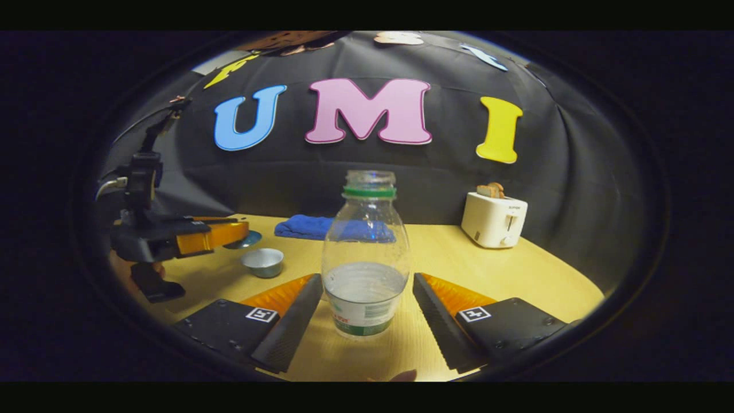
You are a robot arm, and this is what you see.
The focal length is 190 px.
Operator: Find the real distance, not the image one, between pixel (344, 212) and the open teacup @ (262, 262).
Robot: Roughly 27.4 cm in a straight line.
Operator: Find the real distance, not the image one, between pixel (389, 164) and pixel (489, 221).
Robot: Roughly 36.7 cm in a straight line.
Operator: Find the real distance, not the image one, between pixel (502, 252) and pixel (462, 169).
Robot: Roughly 33.8 cm in a straight line.
